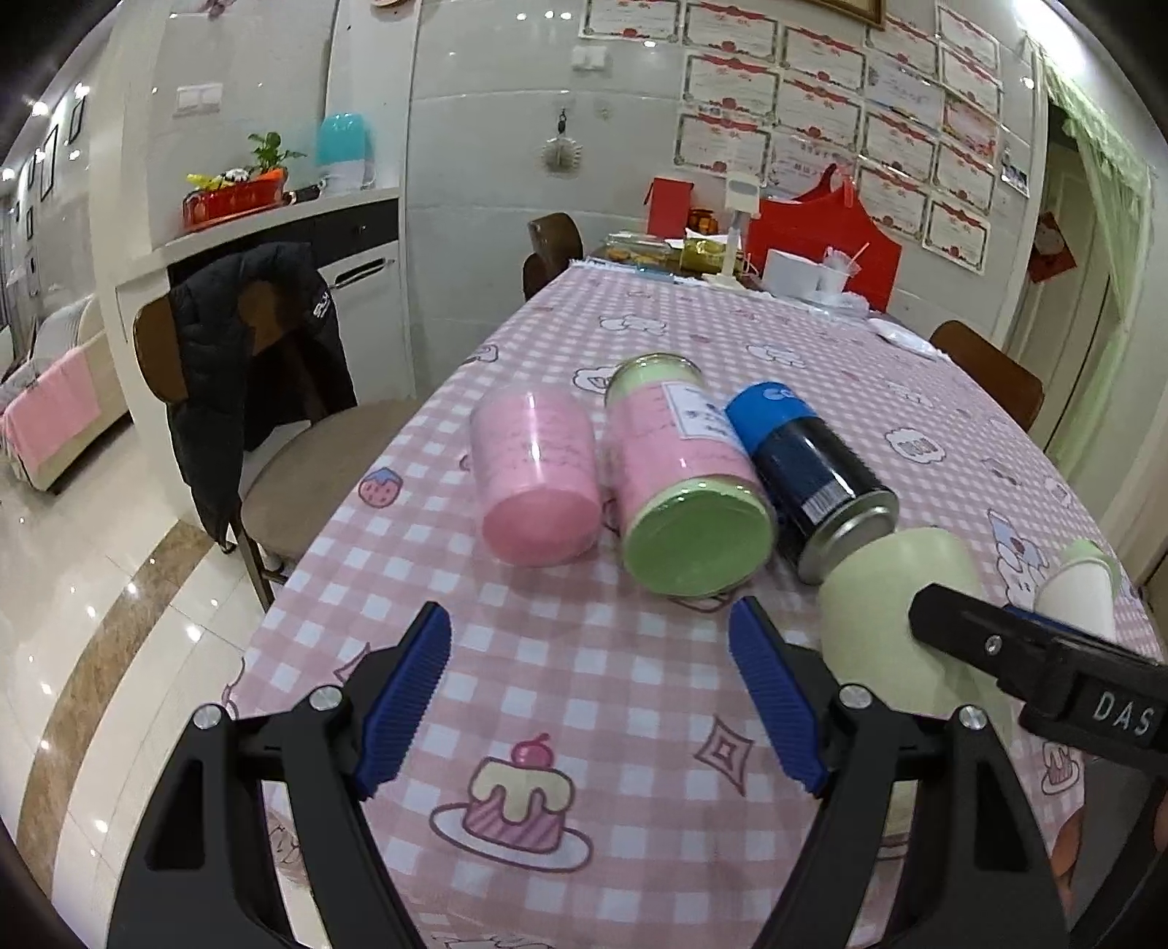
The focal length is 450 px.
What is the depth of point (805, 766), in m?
0.065
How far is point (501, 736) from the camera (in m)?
0.147
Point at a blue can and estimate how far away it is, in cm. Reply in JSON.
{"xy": [829, 502], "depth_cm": 18.6}
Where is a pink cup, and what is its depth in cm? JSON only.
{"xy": [533, 443], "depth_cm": 19.5}
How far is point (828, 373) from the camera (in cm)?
48.1
